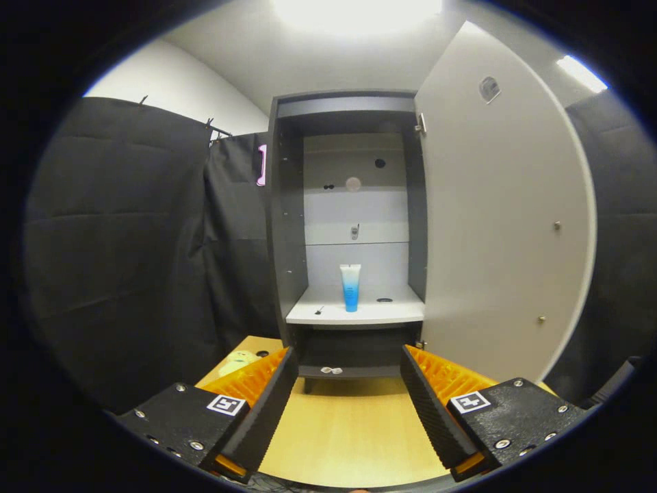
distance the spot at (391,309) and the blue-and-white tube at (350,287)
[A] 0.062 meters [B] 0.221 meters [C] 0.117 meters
[C] 0.117 meters
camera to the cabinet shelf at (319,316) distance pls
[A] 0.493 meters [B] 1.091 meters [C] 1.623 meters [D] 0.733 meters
[A] 0.493 meters
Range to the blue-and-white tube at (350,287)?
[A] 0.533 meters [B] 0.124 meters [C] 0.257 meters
[A] 0.533 meters
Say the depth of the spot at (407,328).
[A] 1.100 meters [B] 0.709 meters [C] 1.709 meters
[B] 0.709 meters
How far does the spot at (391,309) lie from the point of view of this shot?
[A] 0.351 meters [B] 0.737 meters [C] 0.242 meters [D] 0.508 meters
[D] 0.508 meters
